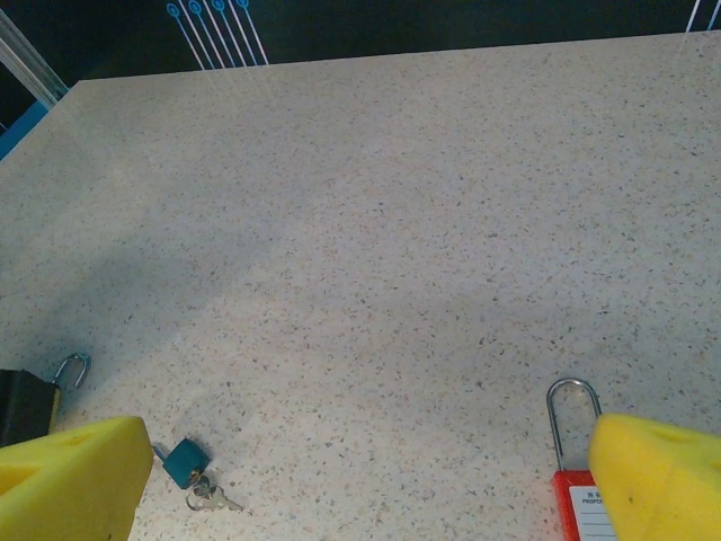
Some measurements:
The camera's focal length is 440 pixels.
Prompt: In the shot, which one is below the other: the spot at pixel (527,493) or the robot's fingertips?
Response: The spot at pixel (527,493).

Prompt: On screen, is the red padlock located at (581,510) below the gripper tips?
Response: Yes.

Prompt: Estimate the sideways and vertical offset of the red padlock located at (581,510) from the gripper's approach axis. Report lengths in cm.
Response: Right 11.4 cm; down 14.0 cm.

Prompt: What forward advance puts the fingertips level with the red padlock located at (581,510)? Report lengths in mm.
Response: 83 mm.

